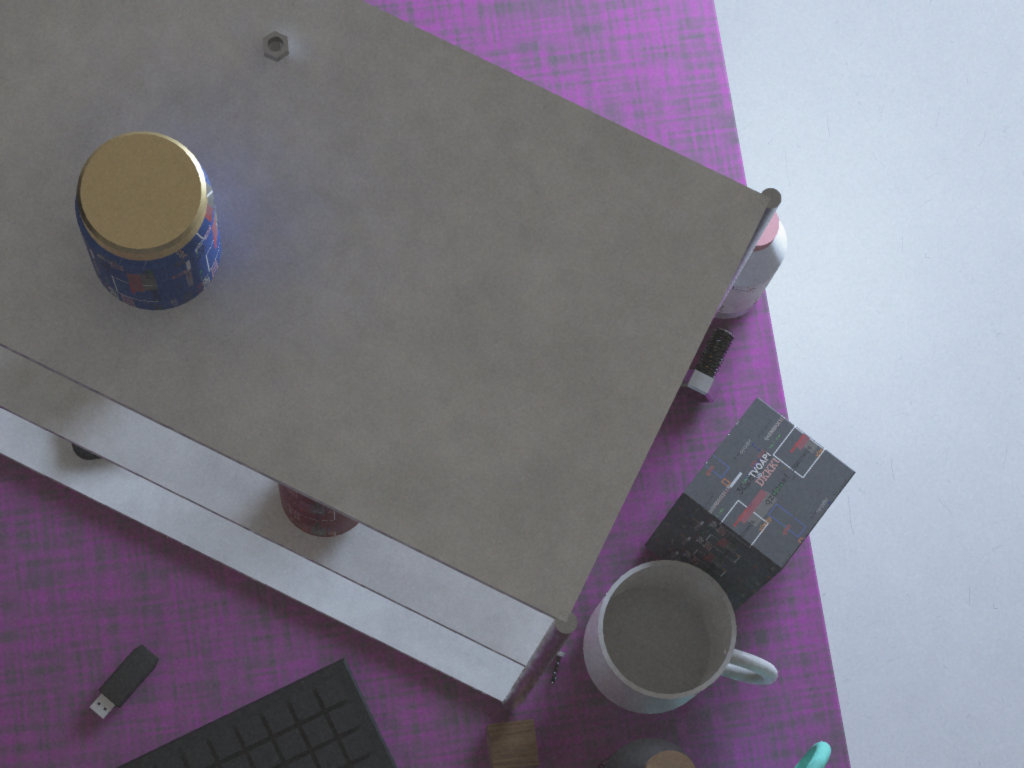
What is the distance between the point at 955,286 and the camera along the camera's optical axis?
2520mm

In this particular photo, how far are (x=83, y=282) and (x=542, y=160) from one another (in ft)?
0.795

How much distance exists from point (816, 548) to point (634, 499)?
0.814 meters

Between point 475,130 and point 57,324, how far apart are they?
0.235 metres

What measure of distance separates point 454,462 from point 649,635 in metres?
0.449

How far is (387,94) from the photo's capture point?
50.13 inches

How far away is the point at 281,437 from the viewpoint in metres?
1.229

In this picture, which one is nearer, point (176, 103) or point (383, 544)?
point (176, 103)

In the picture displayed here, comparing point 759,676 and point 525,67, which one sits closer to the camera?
point 759,676

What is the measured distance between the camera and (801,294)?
250.7cm

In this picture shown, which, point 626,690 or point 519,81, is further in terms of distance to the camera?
point 626,690

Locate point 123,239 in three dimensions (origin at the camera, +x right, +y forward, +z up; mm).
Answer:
(-180, 1143, 67)

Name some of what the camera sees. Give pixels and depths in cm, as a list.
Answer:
- box [751,503]: 147.5 cm
- bolt [707,368]: 167.5 cm

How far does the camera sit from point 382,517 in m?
1.223

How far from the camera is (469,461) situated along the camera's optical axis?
4.044 feet

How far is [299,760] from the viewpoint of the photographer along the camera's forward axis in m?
1.598

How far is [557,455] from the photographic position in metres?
1.236

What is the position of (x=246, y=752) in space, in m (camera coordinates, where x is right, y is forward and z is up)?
(-0.173, 1.600, -0.240)
